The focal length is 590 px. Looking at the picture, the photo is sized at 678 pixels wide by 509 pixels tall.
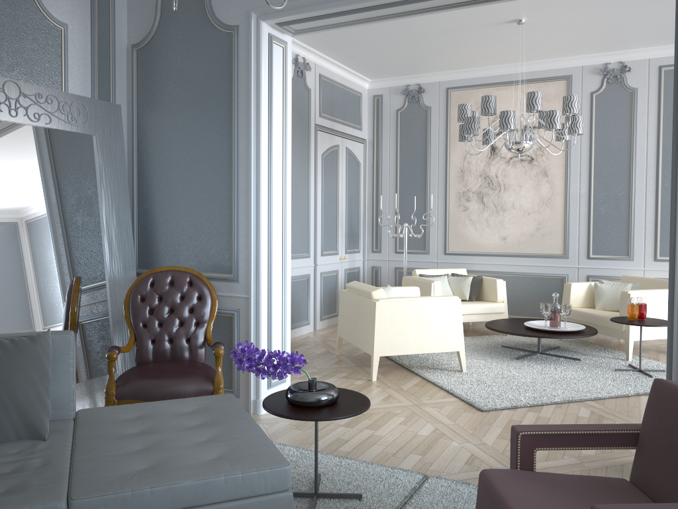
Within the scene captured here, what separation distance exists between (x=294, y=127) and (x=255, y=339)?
8.92ft

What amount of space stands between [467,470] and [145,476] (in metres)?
1.49

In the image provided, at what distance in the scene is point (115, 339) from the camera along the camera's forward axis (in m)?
3.38

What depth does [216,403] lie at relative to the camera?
7.55 feet

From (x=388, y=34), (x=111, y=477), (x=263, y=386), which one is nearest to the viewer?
(x=111, y=477)

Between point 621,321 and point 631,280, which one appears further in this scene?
point 631,280

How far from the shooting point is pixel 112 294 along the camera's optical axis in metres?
3.39

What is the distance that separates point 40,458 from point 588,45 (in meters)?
5.48

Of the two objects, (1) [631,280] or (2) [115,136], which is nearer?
(2) [115,136]

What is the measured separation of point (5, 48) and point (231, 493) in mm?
2564

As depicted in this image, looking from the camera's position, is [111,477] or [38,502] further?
[111,477]

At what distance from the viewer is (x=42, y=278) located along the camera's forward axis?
303cm

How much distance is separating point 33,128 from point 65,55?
504 mm

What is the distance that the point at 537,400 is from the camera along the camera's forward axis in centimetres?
356

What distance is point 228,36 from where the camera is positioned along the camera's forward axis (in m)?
3.32

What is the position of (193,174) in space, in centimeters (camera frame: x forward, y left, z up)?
(347, 86, 41)

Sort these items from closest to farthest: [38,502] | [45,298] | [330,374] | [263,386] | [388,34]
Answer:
[38,502] < [45,298] < [263,386] < [330,374] < [388,34]

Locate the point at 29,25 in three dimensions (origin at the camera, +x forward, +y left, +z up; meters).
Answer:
(3.10, 1.63, 1.15)

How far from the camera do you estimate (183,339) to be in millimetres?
3196

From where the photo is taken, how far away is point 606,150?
5757mm

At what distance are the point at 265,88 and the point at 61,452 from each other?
7.08ft

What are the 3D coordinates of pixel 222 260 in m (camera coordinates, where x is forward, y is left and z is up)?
(3.39, 0.67, -0.10)

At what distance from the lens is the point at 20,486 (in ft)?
5.14
